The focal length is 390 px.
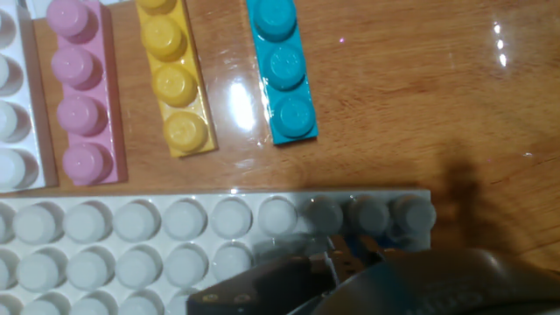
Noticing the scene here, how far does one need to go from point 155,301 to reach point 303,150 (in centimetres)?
15.0

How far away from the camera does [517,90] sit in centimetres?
31.1

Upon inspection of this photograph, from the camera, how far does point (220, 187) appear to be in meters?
0.30

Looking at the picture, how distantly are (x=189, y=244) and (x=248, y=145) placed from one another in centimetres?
8.4

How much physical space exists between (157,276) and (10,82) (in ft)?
0.53

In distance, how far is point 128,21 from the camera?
29.3 centimetres

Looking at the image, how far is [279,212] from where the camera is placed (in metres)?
0.27

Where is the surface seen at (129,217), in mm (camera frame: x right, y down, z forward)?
(-103, 38, 261)

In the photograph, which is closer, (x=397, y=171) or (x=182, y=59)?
(x=182, y=59)

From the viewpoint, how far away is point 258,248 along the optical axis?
28.0 cm

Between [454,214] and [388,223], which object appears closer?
[388,223]

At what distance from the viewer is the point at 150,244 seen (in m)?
0.28

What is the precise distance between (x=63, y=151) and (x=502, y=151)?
1.097 feet

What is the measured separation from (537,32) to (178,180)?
302 mm

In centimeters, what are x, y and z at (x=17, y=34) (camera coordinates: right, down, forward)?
(-18.4, -8.6, 27.2)

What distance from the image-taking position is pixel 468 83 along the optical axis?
1.011 ft

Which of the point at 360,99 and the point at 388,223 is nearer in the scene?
the point at 388,223

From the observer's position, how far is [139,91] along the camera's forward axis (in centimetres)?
29.5

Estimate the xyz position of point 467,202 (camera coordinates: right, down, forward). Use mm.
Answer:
(143, 34, 312)

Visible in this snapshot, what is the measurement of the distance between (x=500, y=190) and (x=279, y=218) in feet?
0.59

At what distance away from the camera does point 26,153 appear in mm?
271
